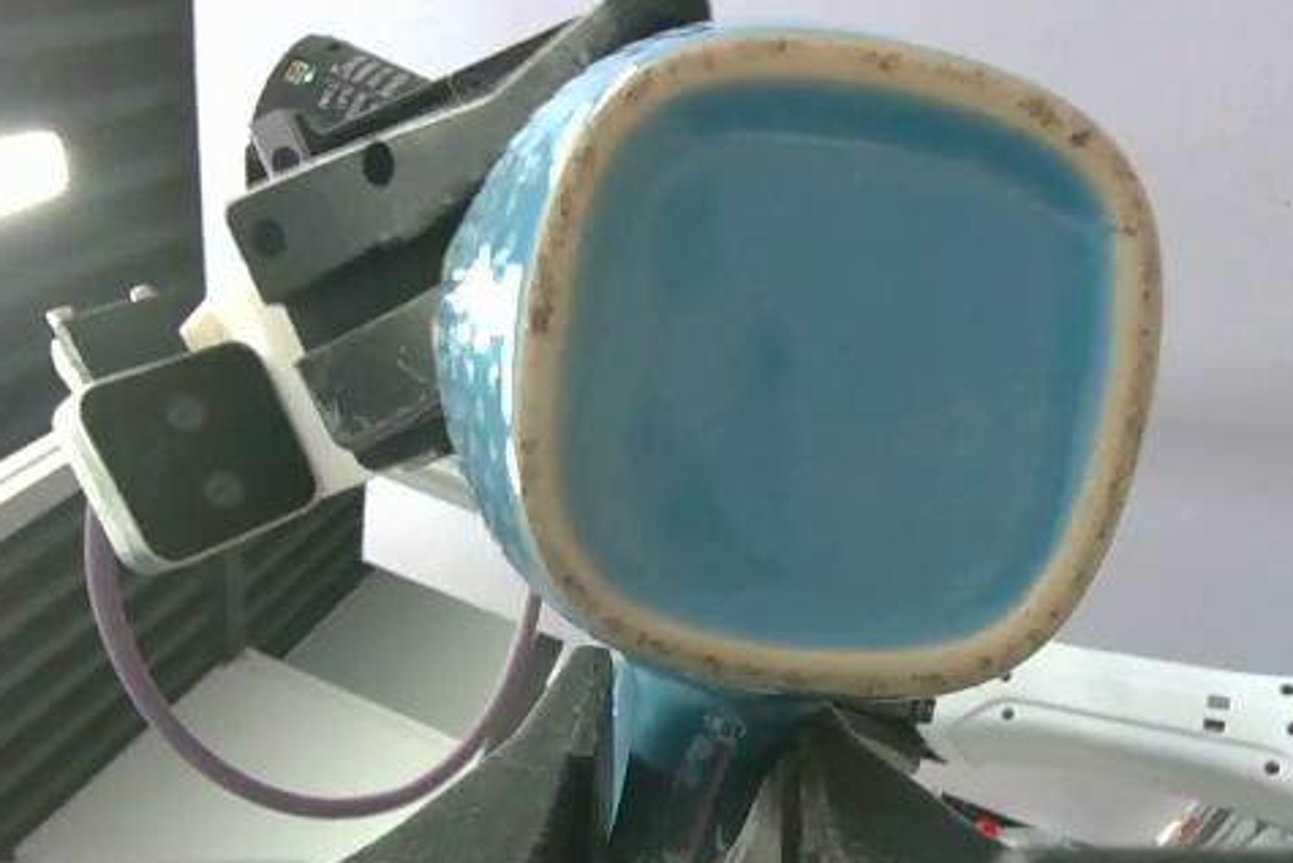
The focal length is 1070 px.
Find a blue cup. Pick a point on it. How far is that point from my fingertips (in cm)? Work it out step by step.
Where the fingertips would meet: at (690, 670), depth ≈ 15.0 cm
Blue cup: at (804, 298), depth ≈ 8.0 cm
Forward = object depth - fingertip depth = 8.0 - 15.0 = -7.0 cm
Right of the fingertips ≈ 0.9 cm
Down from the fingertips ≈ -3.5 cm
Total distance = √(forward² + right² + down²) = √((-7.0)² + 0.9² + (-3.5)²) = 7.9 cm
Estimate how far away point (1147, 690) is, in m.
0.46
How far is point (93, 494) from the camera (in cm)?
23.2
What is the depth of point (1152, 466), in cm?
68.6
